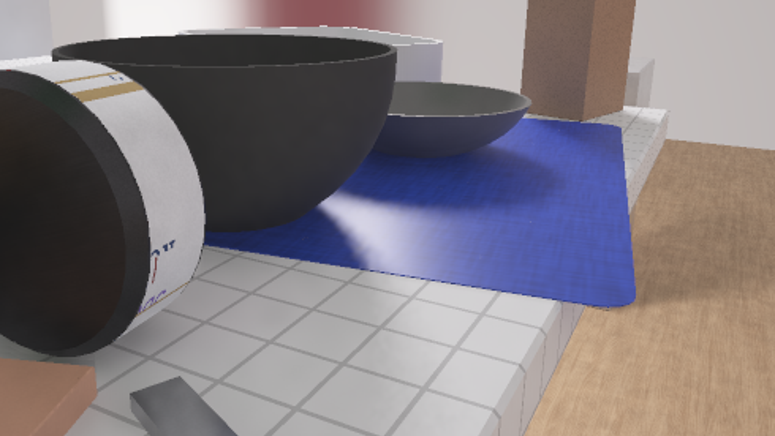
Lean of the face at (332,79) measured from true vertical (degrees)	1
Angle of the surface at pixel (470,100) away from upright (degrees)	35
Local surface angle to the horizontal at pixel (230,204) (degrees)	49
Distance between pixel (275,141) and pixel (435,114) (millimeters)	271
